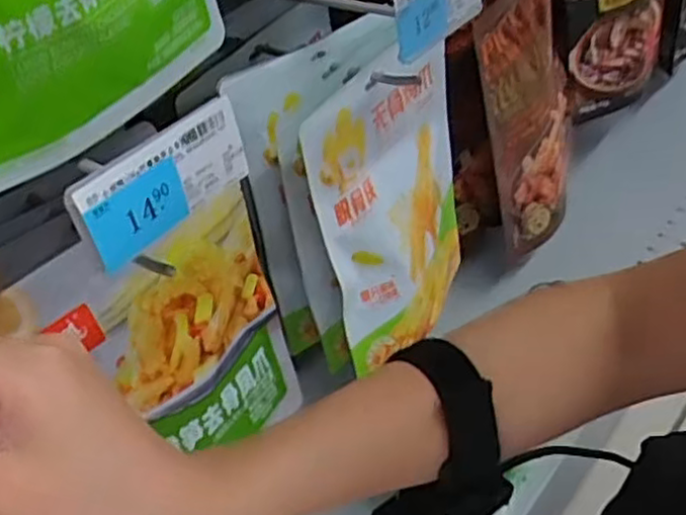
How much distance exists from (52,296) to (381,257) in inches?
9.12

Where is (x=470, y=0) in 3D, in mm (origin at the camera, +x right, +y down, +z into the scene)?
(73, -146, 412)

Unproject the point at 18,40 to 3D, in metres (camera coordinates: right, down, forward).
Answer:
(-0.127, -0.085, 0.286)

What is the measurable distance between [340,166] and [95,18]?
0.640 ft

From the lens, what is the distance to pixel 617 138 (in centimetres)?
89.6

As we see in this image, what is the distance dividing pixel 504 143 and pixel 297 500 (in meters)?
0.427

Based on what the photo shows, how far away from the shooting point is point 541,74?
2.033ft

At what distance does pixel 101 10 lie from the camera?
1.016 ft

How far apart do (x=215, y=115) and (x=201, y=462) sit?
5.43 inches

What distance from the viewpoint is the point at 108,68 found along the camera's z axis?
1.063ft

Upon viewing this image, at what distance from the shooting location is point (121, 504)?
0.232m

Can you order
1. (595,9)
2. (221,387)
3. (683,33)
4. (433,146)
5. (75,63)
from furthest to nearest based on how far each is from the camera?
(683,33) > (595,9) > (433,146) > (221,387) > (75,63)

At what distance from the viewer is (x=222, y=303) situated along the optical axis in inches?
17.97

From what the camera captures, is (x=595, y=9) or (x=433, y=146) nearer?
(x=433, y=146)

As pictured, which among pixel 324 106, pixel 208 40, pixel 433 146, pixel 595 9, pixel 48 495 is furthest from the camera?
pixel 595 9

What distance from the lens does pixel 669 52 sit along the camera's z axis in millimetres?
872

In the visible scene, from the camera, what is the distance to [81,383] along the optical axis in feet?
0.772

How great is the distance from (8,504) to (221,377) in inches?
10.27

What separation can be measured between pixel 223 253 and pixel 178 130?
0.162 m

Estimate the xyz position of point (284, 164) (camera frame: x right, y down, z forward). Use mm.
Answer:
(-37, -59, 468)

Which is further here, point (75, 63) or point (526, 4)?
point (526, 4)

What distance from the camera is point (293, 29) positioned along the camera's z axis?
22.69 inches

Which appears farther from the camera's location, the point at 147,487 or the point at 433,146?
the point at 433,146
